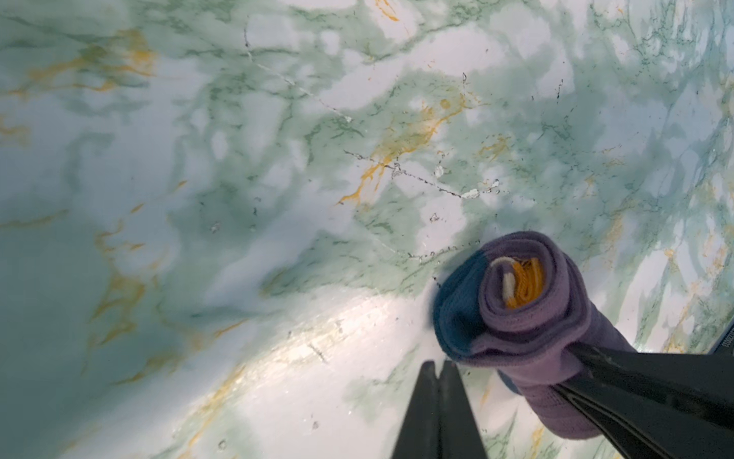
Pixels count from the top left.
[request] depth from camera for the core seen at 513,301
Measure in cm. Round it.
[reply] Maybe 15 centimeters.
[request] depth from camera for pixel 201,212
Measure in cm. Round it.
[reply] Maybe 12 centimeters.
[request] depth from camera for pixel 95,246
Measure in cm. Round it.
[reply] Maybe 11 centimeters.
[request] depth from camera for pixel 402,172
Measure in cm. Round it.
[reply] Maybe 15 centimeters.
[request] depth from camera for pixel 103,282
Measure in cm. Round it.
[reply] Maybe 11 centimeters.
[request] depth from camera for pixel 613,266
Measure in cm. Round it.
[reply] Maybe 23 centimeters.
